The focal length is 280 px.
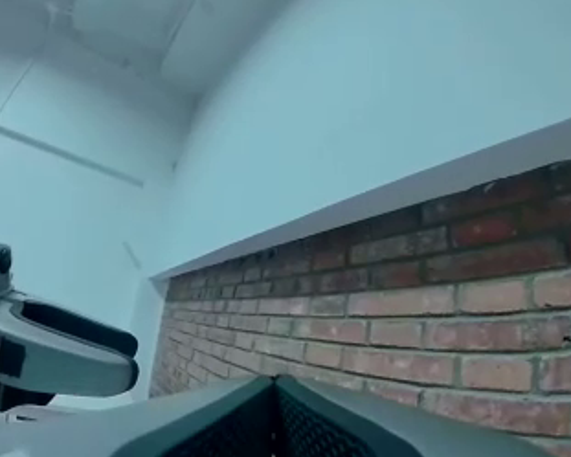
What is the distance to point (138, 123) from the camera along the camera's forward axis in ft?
6.814

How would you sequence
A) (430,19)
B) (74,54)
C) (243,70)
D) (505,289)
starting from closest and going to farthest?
(505,289)
(430,19)
(243,70)
(74,54)

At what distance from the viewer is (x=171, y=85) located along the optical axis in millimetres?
2328

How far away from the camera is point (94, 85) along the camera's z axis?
1897 millimetres

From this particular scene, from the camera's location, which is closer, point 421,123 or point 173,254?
point 421,123

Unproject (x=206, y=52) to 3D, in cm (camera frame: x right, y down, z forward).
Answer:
(-62.3, -142.5, 200.2)

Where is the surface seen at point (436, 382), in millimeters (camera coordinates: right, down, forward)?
(252, 252, 389)

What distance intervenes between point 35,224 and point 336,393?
7.155ft

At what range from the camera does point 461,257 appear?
0.432 meters

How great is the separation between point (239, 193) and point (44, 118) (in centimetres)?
192.3

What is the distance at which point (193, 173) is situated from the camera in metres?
1.559

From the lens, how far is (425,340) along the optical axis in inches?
17.05

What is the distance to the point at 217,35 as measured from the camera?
6.100 feet

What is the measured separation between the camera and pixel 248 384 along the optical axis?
95 mm

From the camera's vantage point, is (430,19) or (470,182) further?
(430,19)

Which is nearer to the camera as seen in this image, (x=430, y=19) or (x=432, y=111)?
(x=432, y=111)

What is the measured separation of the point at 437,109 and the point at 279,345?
2.170ft

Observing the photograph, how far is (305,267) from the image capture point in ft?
2.461

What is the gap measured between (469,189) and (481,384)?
33.2 cm

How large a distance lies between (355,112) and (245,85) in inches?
38.68

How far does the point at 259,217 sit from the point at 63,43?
263.4 centimetres

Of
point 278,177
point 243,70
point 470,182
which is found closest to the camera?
point 470,182

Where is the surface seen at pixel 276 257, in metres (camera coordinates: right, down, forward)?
(-0.029, 0.093, 0.877)
